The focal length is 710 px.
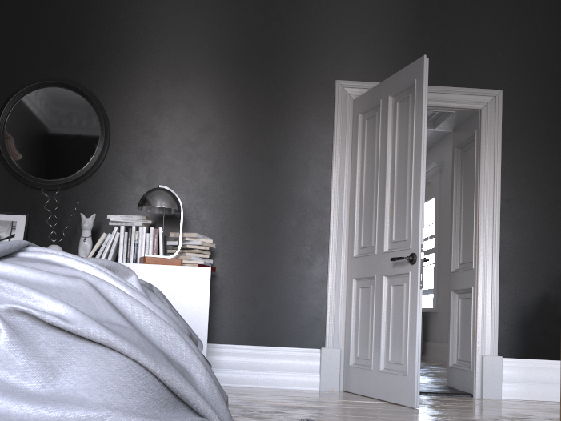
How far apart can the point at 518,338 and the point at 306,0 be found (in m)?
3.27

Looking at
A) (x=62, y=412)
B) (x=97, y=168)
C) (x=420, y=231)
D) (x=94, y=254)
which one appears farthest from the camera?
(x=97, y=168)

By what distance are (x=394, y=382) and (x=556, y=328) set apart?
1.76 metres

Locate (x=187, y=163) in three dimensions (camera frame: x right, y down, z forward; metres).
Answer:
(-0.75, -0.38, 5.76)

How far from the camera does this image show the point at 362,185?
5706 millimetres

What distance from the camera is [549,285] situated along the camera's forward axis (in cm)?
589

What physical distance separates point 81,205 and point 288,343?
200 centimetres

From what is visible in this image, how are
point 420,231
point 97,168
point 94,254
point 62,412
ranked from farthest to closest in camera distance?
point 97,168 > point 94,254 > point 420,231 > point 62,412

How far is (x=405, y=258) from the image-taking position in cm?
478

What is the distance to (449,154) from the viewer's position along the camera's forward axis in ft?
40.4

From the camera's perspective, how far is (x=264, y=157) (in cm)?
583

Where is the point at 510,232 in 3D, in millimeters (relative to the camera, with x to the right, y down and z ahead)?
(1881, 186, 5933)

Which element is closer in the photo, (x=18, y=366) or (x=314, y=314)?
(x=18, y=366)

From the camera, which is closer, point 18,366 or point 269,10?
point 18,366

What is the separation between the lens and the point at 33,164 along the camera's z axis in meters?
5.61

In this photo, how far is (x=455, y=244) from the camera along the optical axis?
648cm

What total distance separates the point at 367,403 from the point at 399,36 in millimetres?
3082

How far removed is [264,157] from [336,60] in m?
1.02

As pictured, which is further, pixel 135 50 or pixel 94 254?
pixel 135 50

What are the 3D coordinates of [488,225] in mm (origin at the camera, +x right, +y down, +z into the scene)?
(1695, 126, 5917)

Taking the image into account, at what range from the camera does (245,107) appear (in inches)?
232

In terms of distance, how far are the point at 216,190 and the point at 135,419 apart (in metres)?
4.25

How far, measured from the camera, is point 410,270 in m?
4.83
